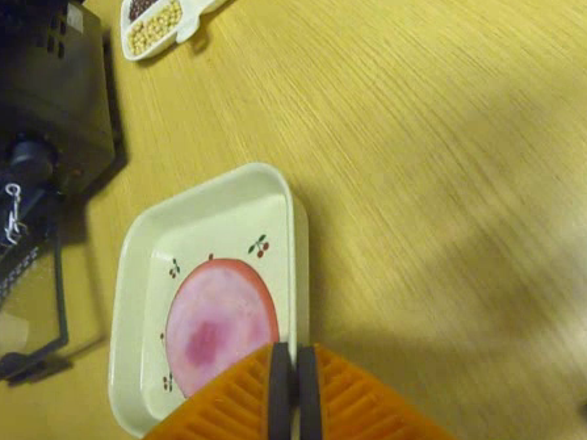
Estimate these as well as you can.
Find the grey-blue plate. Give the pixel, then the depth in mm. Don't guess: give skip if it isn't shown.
skip
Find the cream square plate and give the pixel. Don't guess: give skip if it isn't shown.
(x=206, y=230)
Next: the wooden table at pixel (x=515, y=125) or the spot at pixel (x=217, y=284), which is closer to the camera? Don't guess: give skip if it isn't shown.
the wooden table at pixel (x=515, y=125)
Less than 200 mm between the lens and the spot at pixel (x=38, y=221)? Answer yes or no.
no
